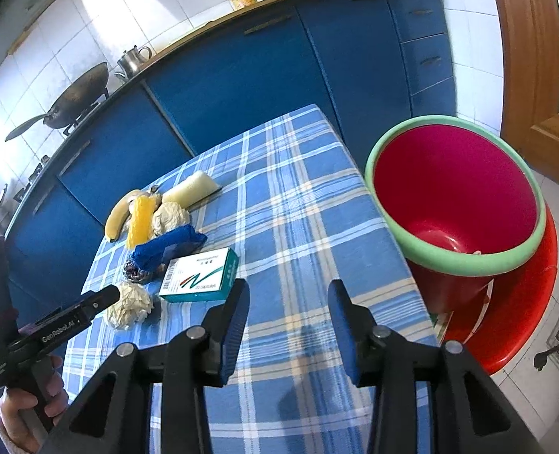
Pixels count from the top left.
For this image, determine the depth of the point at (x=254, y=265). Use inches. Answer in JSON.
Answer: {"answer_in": 10}
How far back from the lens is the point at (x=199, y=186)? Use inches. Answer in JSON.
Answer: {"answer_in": 13}
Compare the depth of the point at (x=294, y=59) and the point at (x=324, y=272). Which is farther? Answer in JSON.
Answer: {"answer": "point at (x=294, y=59)"}
